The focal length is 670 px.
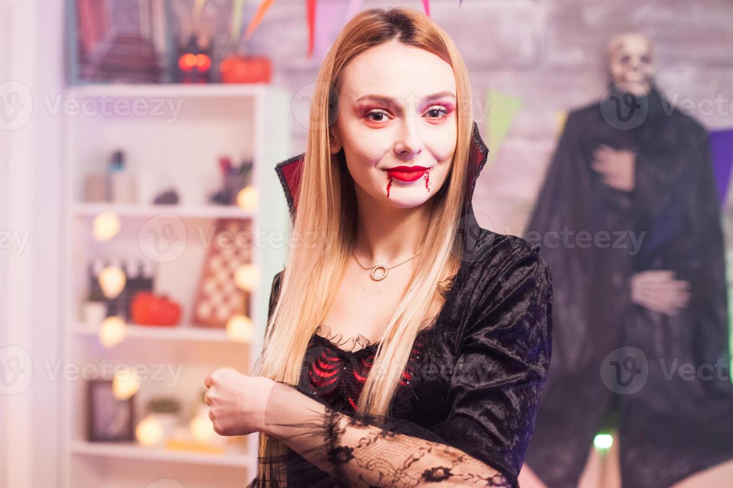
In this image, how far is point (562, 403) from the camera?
103 inches

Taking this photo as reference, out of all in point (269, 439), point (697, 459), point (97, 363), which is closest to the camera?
point (269, 439)

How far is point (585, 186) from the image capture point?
263 cm

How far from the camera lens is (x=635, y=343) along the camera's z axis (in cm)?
257

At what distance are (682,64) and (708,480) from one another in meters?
1.61

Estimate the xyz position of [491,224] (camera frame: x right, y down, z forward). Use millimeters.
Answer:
(513, -78, 2782)

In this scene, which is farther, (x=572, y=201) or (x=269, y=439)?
(x=572, y=201)

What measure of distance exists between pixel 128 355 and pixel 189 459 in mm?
599

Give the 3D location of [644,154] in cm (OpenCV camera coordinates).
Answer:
(105, -34, 257)

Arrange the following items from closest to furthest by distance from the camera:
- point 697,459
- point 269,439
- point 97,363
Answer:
point 269,439 < point 697,459 < point 97,363

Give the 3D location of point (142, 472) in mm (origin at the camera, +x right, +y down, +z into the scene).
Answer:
(-1054, 1073, 3129)

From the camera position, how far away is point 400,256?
124 cm

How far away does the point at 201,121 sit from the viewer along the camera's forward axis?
3.07 m

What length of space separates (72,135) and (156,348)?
3.35ft

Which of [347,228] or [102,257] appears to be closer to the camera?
[347,228]

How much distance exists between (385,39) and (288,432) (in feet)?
2.16

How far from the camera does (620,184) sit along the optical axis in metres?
2.59

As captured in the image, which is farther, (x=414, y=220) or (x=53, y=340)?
(x=53, y=340)

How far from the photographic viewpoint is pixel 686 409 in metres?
2.56

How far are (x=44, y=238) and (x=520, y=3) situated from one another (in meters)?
2.24

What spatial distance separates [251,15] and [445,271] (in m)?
2.20

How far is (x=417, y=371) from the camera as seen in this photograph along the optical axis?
3.54ft

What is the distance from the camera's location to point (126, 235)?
3106mm
